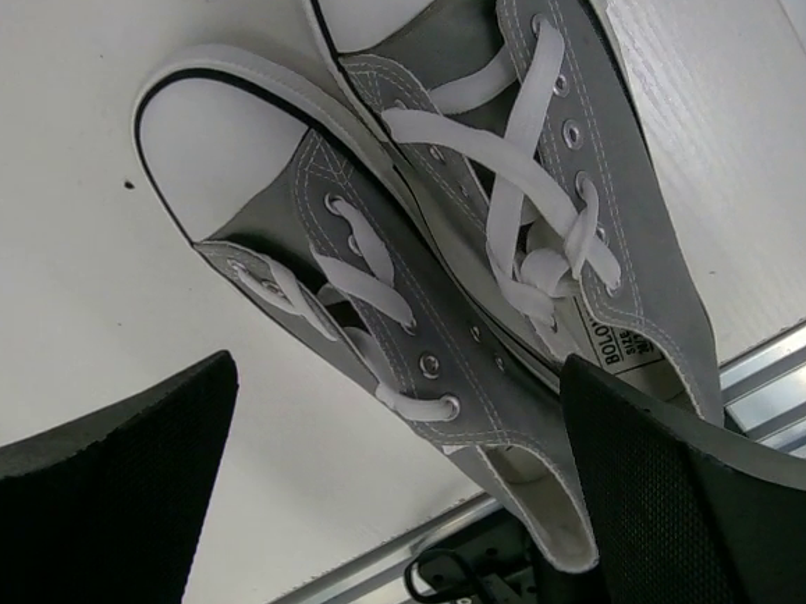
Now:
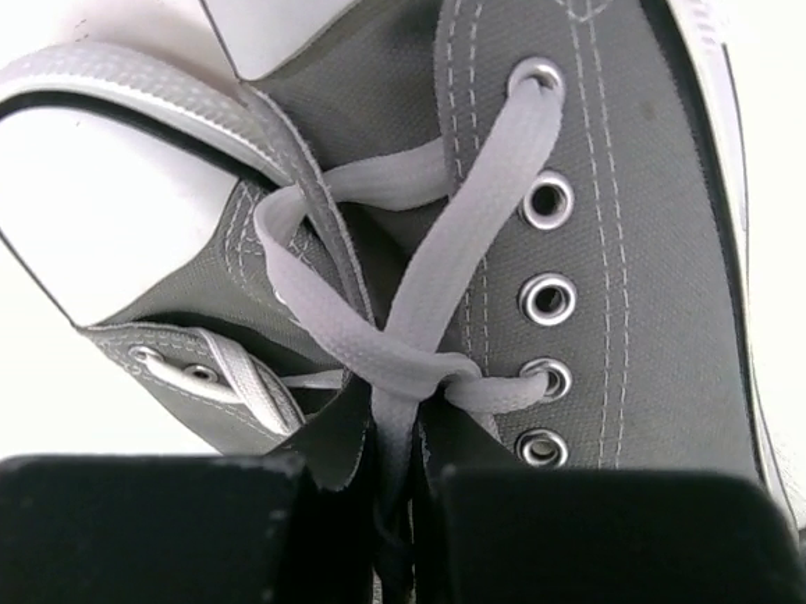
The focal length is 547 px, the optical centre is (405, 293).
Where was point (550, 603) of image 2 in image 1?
on the gripper
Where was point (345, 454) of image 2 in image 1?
on the gripper
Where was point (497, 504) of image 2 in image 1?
on the gripper
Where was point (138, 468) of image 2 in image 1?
on the gripper
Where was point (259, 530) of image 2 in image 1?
on the gripper
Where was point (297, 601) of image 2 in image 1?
on the gripper
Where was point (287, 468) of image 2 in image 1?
on the gripper
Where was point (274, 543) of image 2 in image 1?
on the gripper
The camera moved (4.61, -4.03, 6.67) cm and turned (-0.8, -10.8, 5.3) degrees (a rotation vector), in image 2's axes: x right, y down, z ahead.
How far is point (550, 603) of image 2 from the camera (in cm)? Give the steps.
Match in image 1: it moves with the camera, so can't triangulate
Estimated depth ≈ 2.9 cm
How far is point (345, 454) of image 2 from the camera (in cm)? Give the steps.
Match in image 1: it moves with the camera, so can't triangulate
Estimated depth ≈ 7.8 cm
